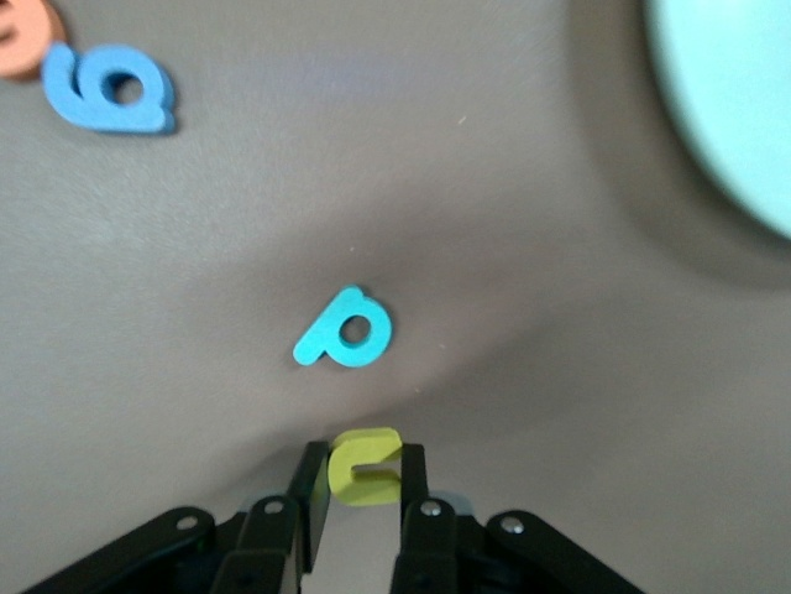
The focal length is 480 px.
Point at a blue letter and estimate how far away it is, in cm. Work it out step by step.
Pixel: (323, 339)
Edge pixels: (319, 317), (373, 361)
Span in the image = sqrt((373 - 319)^2 + (361 - 317)^2) = 70 px
Real span ≈ 2.4 cm
Depth = focal length * real span / span in the image = 480 * 2.4 / 70 = 16.5 cm
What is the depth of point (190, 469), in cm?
16.9
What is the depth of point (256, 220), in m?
0.16
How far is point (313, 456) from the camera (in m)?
0.15
